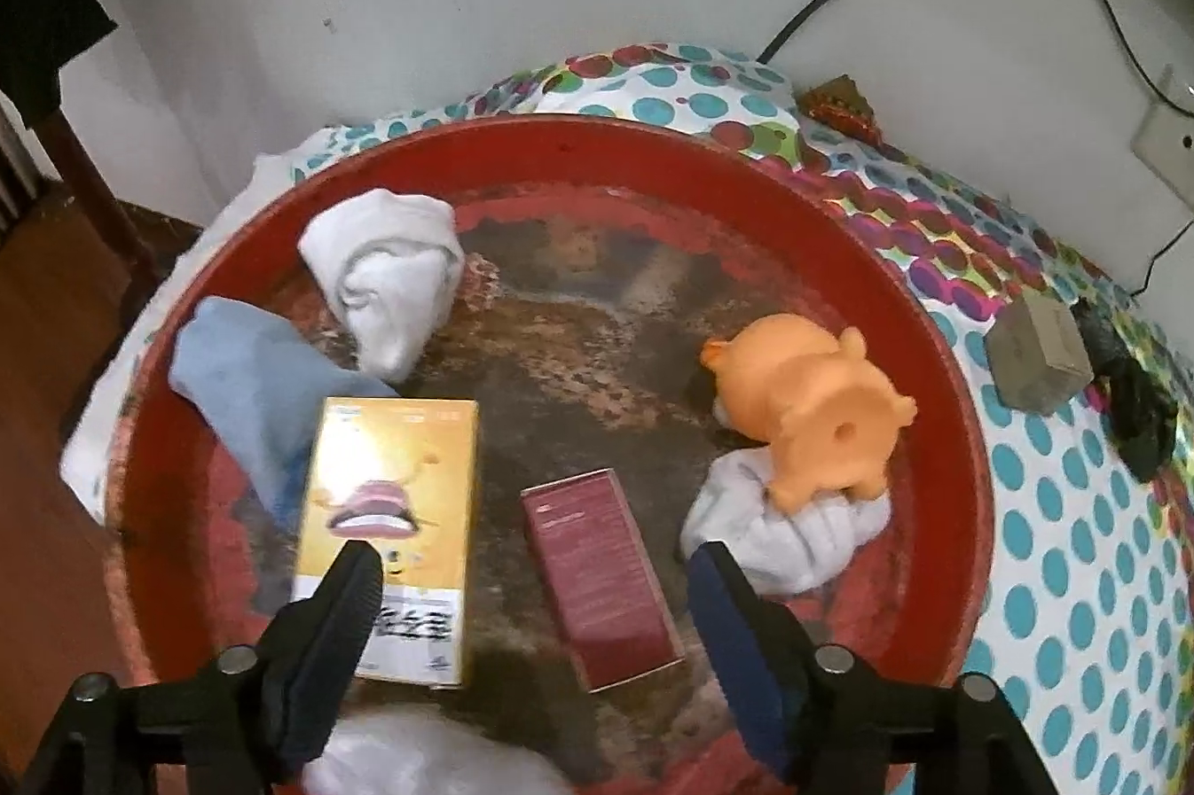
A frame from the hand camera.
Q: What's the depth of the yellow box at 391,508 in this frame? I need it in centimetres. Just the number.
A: 15.3
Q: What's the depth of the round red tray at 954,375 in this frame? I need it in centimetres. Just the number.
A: 16.7
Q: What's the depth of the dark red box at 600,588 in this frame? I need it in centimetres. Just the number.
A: 14.5
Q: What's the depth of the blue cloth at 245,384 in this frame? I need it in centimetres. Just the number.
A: 16.4
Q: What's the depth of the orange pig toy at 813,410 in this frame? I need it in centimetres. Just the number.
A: 13.8
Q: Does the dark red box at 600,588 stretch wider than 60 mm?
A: Nope.
